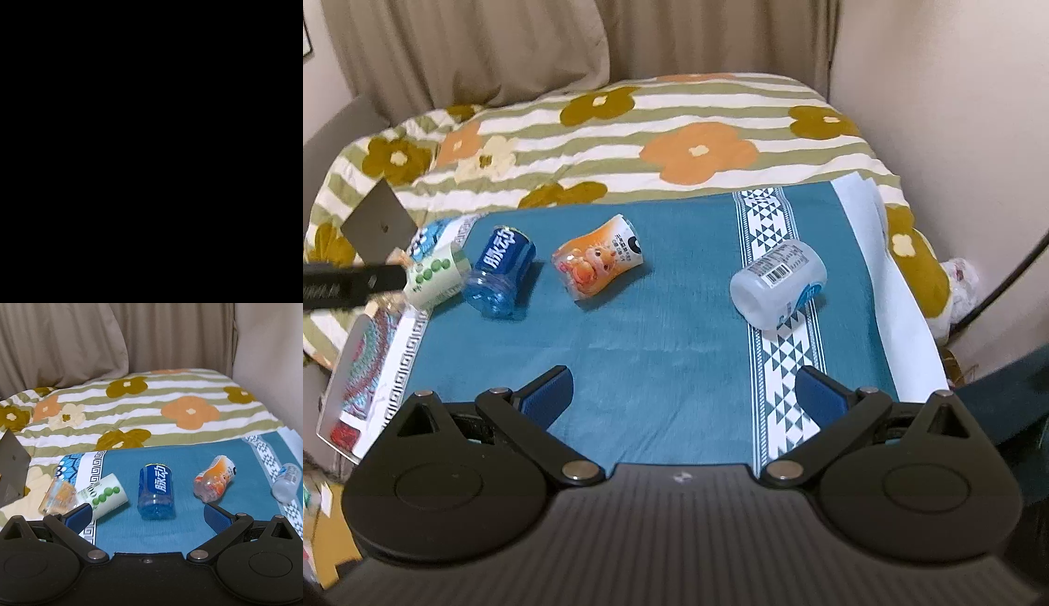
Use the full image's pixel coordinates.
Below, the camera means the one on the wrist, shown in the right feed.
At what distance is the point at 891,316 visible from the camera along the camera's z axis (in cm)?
26.7

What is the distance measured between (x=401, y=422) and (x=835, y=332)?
1.104 ft

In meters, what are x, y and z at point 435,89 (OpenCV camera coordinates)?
(-1.140, -0.926, 1.110)

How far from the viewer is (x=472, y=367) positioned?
322 mm

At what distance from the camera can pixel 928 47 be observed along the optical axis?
21.16 inches

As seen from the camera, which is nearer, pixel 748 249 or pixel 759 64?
pixel 748 249

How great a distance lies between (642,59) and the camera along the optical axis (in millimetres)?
1191

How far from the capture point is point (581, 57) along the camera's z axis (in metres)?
1.110

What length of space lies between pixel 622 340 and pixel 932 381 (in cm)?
28.2

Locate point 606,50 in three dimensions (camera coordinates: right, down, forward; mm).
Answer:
(-272, -870, 1029)

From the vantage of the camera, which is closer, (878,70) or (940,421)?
(940,421)

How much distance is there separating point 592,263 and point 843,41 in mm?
1286

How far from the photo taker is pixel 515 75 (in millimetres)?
1172

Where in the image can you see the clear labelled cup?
(779,284)

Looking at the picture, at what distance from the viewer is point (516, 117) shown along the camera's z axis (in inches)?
41.04

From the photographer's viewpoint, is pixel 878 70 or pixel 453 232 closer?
pixel 453 232

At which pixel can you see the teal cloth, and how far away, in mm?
[657,326], 337 mm

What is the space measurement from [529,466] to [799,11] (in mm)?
1555

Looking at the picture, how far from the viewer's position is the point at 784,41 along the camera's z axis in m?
1.112
